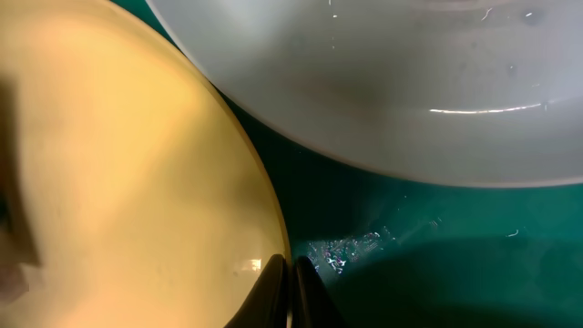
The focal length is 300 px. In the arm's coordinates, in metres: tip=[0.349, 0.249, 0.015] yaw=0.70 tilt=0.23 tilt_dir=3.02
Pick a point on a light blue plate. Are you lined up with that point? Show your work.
Light blue plate: pixel (392, 82)
Going straight down, the gripper lands at: (295, 246)
Offset right in the image ≈ 0.029 m
Offset up in the image ≈ 0.059 m
Image right, in the arm's axes = (cos(yaw), sin(yaw)) = (cos(0.70), sin(0.70)) = (0.765, 0.644)
Image up, in the arm's axes = (-sin(yaw), cos(yaw)) = (-0.644, 0.765)
Move = offset right · image right + offset up · image up = 0.029 · (0.765, 0.644) + 0.059 · (-0.644, 0.765) = (-0.016, 0.064) m
Target = tip + move = (0.349, 0.249) + (-0.016, 0.064) = (0.333, 0.313) m
Length of the move = √((-0.016)² + 0.064²) = 0.066 m
Lined up (within 0.02 m)? 0.066 ≥ 0.02, so no
